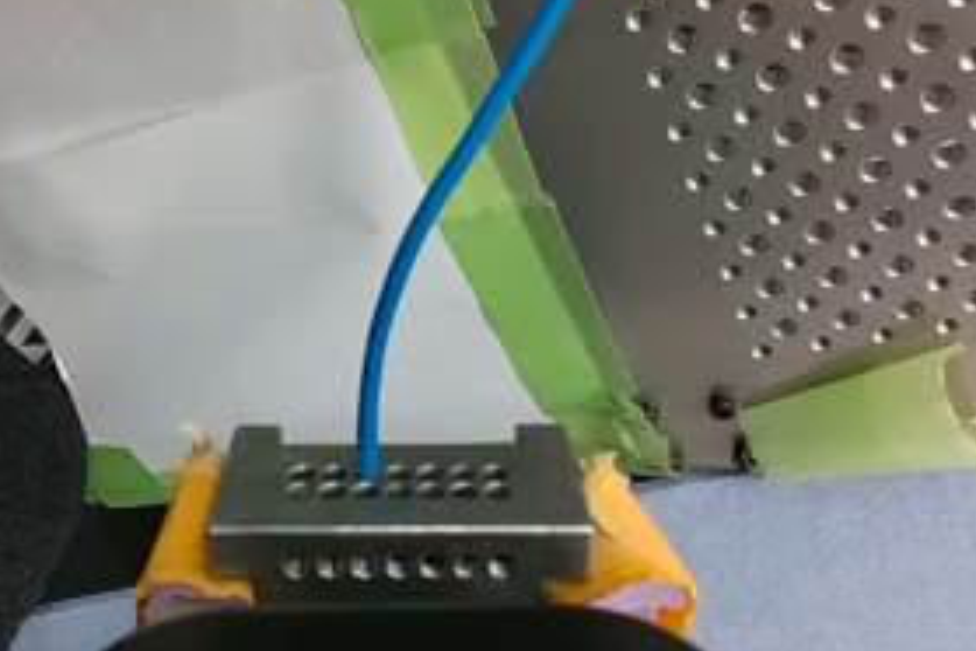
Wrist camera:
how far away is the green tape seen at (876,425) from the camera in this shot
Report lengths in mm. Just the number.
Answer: 379
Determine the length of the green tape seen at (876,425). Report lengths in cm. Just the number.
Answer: 7.5
